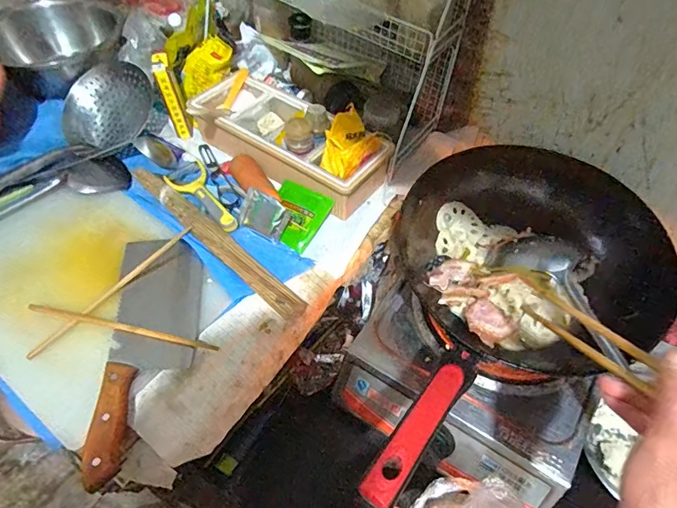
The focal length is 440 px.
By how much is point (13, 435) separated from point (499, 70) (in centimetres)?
155.1

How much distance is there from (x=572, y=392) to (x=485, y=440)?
0.12 meters

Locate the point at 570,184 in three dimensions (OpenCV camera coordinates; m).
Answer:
(0.314, -0.093, 0.586)

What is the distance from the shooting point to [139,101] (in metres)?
0.75

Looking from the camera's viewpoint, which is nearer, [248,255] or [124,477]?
[124,477]

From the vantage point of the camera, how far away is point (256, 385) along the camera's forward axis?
20.77 inches

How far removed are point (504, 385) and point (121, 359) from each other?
17.60 inches

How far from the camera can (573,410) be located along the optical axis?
49.9cm

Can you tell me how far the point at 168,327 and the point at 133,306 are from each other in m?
0.05

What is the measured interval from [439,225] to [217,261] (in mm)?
299

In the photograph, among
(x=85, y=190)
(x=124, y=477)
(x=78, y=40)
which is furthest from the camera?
(x=78, y=40)

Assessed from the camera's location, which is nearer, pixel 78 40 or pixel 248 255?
pixel 248 255

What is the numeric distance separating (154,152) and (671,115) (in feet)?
2.33

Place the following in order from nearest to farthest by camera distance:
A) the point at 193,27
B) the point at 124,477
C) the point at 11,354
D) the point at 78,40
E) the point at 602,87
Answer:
1. the point at 124,477
2. the point at 11,354
3. the point at 602,87
4. the point at 193,27
5. the point at 78,40

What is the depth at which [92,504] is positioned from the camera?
1.17 m

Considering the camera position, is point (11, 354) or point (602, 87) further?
point (602, 87)

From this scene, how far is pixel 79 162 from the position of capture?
68.1 cm

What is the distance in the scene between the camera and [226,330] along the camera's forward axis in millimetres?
532

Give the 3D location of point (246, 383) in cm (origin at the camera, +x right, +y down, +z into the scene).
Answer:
(-10.7, 15.3, 51.5)

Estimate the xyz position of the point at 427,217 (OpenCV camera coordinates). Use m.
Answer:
(0.119, -0.048, 0.585)

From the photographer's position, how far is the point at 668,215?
1.996 feet

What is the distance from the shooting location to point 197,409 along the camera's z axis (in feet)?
1.59

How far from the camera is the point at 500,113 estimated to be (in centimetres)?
67.9
